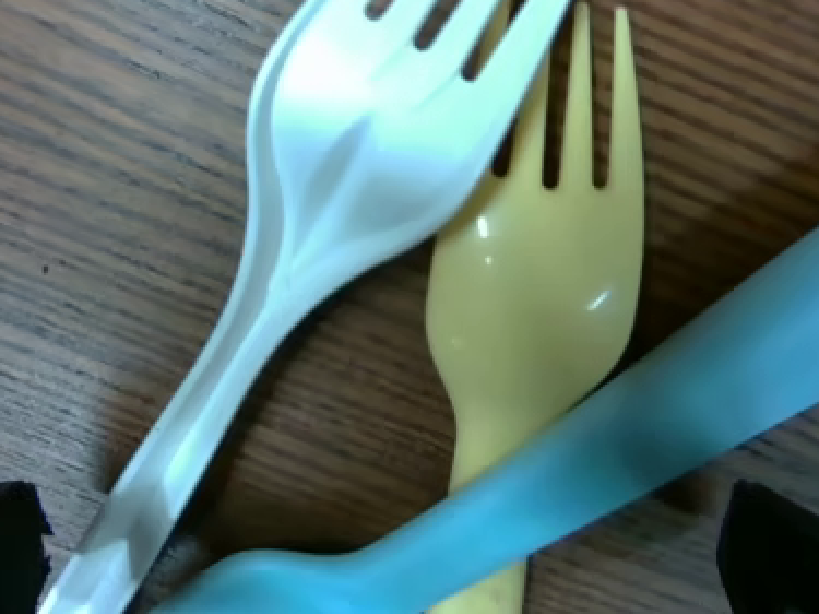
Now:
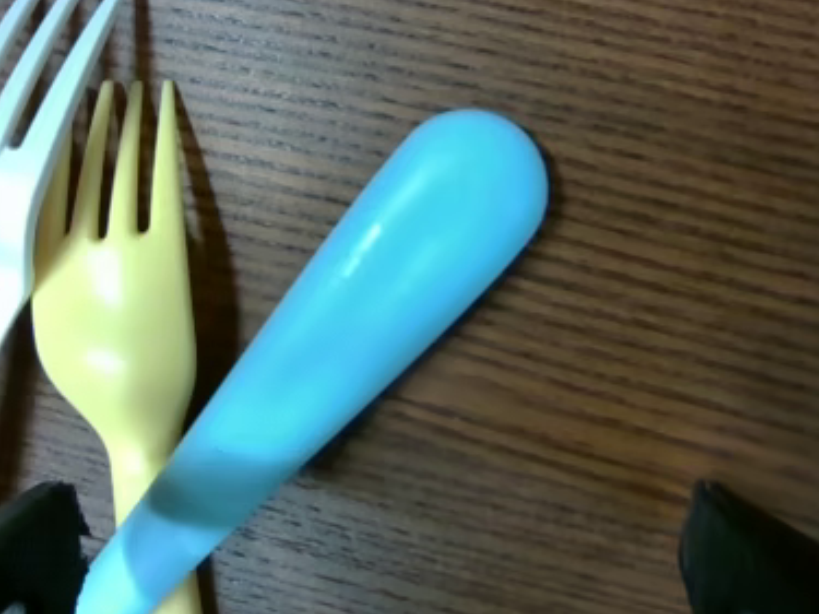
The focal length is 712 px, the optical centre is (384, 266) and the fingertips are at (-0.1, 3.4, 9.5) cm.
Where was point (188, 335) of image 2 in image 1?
[632, 312]
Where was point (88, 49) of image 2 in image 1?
out of view
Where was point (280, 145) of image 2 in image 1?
[762, 121]
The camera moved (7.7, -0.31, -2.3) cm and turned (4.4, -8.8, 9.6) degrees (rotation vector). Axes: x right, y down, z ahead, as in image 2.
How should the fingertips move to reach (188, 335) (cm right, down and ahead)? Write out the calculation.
Same point in image 1: (632, 312)
Lens distortion: small
Corrected for the turn = (632, 312) rotated by (-4.4, 8.8, -9.6) degrees = (774, 317)
Parallax in x = 774 - 188 = 586 px
Pixels from centre = 774 - 384 = 390 px
Depth = (focal length * move right - pixels from centre * move ahead) / parallax = (712 * 7.7 - 390 * (-2.3)) / 586 = (5482.4 - (-897)) / 586 = 6379.4 / 586 = 10.9 cm
Right of the camera = (x - centre x) * depth / focal length = (188 - 384) * 10.9 / 712 = -3.0 cm
Down from the camera = (y - centre y) * depth / focal length = (335 - 266) * 10.9 / 712 = 1.1 cm
From the fingertips = (right, down, depth) - fingertips = (-3.0, 1.1, 10.9) - (-0.1, 3.4, 9.5) = (-2.9, -2.3, 1.4) cm
If I closed now, would that point be between the fingertips? no
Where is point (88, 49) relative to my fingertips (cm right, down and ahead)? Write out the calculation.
Same point in image 1: out of view, so can't triangulate
Depth: about 10.8 cm
Right of the camera = (x - centre x) * depth / focal length = (88 - 384) * 10.8 / 712 = -4.5 cm
Down from the camera = (y - centre y) * depth / focal length = (49 - 266) * 10.8 / 712 = -3.3 cm
From the fingertips = (right, down, depth) - fingertips = (-4.5, -3.3, 10.8) - (-0.1, 3.4, 9.5) = (-4.4, -6.7, 1.3) cm
If I closed now, would that point be between the fingertips? no
